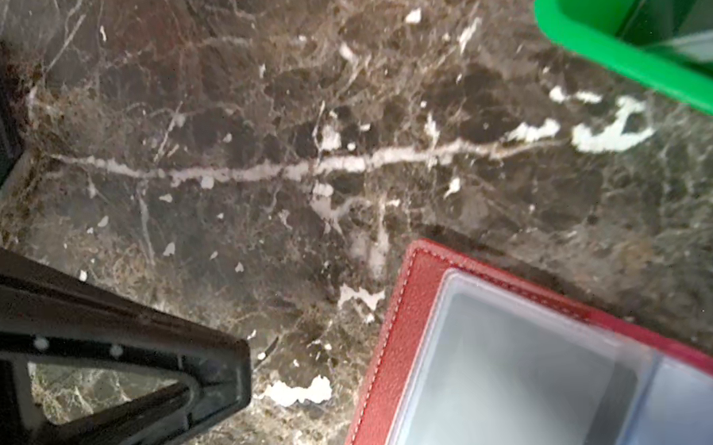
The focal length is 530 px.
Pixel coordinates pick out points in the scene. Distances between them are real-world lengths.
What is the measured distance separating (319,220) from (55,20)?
23.2cm

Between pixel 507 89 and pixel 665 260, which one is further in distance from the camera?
pixel 507 89

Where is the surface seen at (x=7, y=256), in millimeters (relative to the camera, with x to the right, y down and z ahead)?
(-91, 9, 144)

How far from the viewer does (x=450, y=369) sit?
0.158m

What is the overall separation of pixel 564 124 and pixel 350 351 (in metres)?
0.101

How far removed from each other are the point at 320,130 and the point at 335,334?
0.073 metres

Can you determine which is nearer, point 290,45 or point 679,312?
point 679,312

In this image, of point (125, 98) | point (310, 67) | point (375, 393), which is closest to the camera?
point (375, 393)

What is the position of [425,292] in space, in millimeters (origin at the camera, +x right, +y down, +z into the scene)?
(22, 21, 167)

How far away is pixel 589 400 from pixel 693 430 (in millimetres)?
24

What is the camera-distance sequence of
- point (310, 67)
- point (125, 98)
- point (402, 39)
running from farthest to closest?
point (125, 98)
point (310, 67)
point (402, 39)

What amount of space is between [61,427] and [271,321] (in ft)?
0.269

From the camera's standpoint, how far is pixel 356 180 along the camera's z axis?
198mm

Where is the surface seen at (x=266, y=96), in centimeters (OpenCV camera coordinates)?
(-3.7, -4.8, 22.7)

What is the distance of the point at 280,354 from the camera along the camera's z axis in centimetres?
20.8

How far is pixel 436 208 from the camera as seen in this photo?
179mm

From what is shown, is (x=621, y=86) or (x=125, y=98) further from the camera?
(x=125, y=98)

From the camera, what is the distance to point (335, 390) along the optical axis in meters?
0.192

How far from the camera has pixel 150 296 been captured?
255 mm

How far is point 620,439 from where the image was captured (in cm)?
13.0

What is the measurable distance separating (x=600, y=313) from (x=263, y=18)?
0.174m

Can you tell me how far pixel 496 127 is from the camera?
0.170 m

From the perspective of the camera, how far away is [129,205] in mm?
271
